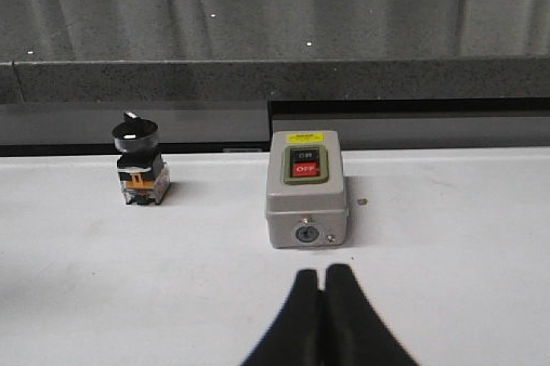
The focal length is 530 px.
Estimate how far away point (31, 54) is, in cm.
49.2
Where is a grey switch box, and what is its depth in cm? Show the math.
Location: (305, 187)
Endpoints: (267, 190), (345, 187)
Size in pixels = sqrt((345 - 267)**2 + (190 - 187)**2) = 78 px
True size ~ 5.5 cm
Depth = focal length * true size / size in pixels = 530 * 5.5 / 78 = 37.4 cm
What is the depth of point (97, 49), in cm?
50.5
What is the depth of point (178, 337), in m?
0.323
